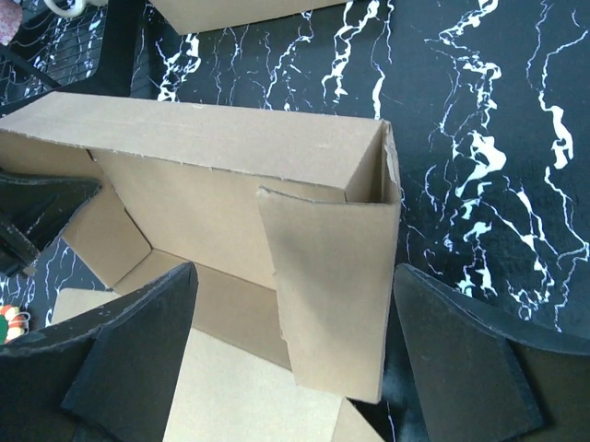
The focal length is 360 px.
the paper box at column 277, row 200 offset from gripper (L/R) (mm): left by 7
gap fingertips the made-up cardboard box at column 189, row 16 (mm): 401
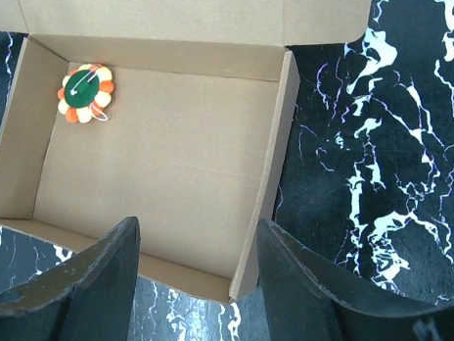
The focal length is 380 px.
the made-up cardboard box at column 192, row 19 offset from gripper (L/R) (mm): left by 5
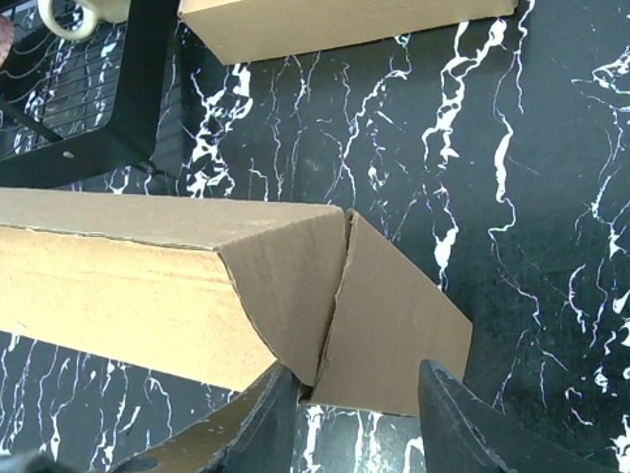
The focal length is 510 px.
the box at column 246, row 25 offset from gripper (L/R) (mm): left by 91
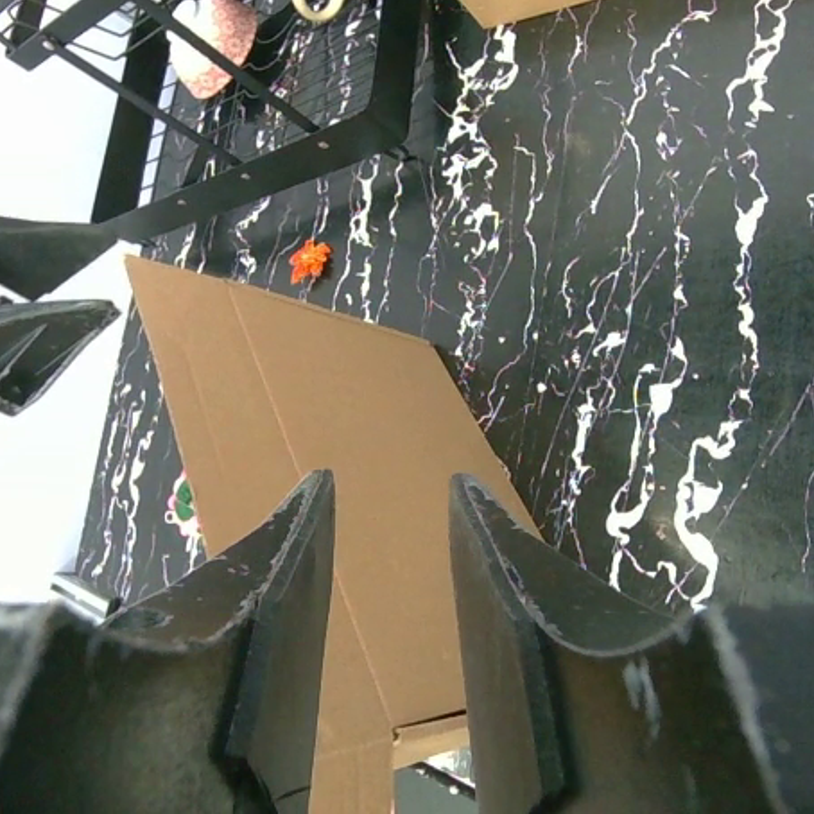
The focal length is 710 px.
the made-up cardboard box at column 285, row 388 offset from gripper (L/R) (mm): left by 56
